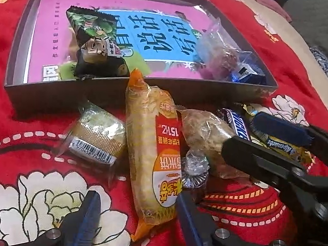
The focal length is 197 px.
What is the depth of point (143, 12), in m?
0.24
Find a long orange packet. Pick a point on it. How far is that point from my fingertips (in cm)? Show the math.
Where the fingertips would meet: at (140, 196), depth ≈ 13.1 cm
Long orange packet: at (154, 156), depth ≈ 10.8 cm
Ahead = object depth − fingertip depth = 10.8 − 13.1 = -2.3 cm
Right of the fingertips ≈ 0.8 cm
Down from the fingertips ≈ -2.9 cm
Straight-line distance = √(ahead² + right² + down²) = √((-2.3)² + 0.8² + (-2.9)²) = 3.8 cm
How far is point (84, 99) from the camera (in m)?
0.13
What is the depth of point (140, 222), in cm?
10.6
